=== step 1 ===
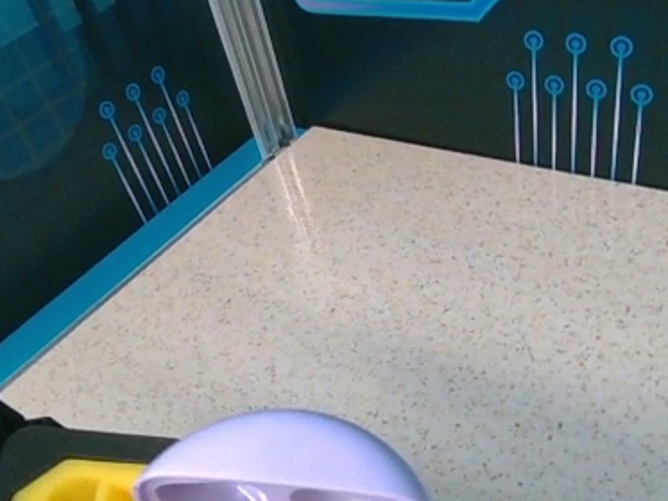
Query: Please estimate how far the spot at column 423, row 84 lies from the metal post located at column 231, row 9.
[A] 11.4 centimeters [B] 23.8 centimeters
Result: [B] 23.8 centimeters
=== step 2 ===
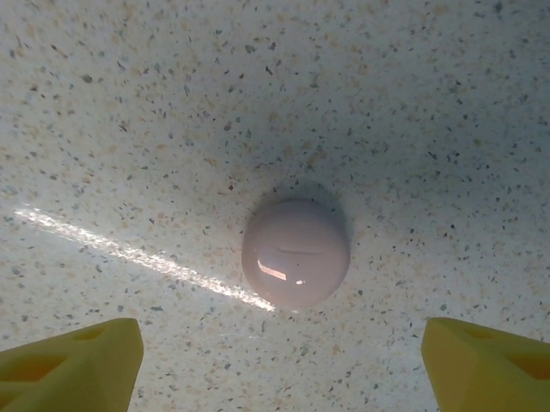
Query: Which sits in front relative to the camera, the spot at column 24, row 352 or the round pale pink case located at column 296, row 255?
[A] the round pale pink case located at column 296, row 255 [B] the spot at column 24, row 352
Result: [B] the spot at column 24, row 352
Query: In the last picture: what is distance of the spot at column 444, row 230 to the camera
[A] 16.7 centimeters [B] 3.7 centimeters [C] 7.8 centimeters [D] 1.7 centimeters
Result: [A] 16.7 centimeters
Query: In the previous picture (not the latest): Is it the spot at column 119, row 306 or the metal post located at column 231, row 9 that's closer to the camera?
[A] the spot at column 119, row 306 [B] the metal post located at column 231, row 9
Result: [A] the spot at column 119, row 306
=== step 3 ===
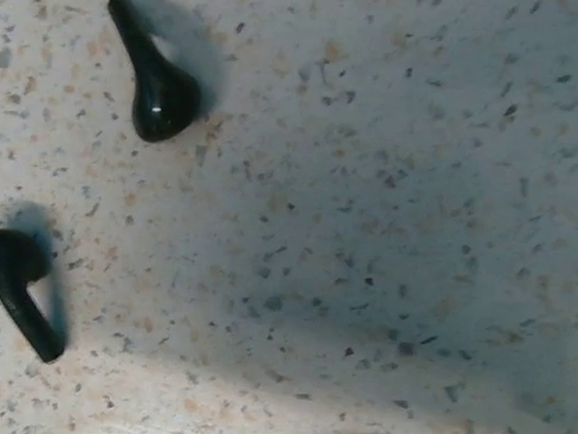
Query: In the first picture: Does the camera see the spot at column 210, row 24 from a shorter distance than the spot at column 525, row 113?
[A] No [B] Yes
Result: [A] No
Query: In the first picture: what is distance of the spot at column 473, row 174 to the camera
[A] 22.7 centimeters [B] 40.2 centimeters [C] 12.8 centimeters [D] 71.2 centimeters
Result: [D] 71.2 centimeters
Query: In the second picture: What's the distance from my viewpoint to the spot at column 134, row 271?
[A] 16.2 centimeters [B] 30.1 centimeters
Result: [A] 16.2 centimeters
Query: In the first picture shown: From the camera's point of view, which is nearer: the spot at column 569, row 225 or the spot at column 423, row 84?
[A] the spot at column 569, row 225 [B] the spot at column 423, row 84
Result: [A] the spot at column 569, row 225
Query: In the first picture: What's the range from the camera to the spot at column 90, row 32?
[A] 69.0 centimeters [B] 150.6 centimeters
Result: [A] 69.0 centimeters
